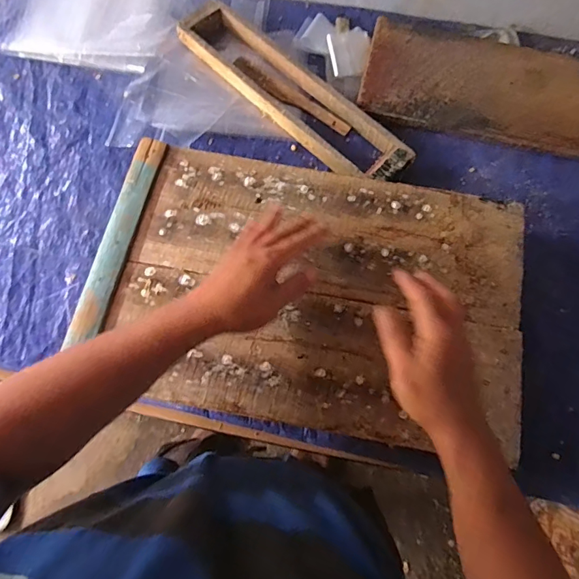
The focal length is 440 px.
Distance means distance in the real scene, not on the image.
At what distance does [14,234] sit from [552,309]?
739mm

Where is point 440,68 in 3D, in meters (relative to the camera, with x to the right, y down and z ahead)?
(0.241, -0.349, 0.654)

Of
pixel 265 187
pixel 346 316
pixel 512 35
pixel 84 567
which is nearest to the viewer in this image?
pixel 84 567

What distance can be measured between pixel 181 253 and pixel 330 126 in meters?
0.30

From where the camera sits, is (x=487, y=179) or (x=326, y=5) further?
(x=326, y=5)

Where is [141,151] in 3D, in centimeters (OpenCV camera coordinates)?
(-19.0, -18.3, 58.1)

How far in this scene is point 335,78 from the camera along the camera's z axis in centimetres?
68.7

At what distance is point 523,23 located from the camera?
68.3cm

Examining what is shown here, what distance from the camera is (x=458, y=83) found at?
2.116 feet

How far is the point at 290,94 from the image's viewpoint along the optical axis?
0.68 m

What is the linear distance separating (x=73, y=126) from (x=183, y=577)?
2.121 feet

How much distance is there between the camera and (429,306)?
0.41 m

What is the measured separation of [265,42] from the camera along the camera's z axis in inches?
26.30

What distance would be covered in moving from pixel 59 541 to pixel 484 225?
50.7 cm

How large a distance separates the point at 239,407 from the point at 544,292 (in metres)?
0.42

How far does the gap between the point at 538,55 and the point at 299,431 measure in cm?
68.2

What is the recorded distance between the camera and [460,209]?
1.788 feet

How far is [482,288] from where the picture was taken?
1.704 feet

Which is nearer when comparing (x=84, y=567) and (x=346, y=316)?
(x=84, y=567)

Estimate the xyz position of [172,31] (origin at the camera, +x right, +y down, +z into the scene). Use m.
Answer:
(-0.195, -0.436, 0.723)

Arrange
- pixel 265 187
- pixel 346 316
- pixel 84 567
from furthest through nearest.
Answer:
pixel 265 187 → pixel 346 316 → pixel 84 567

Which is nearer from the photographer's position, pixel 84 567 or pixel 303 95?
pixel 84 567

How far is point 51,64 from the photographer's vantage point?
2.345 ft
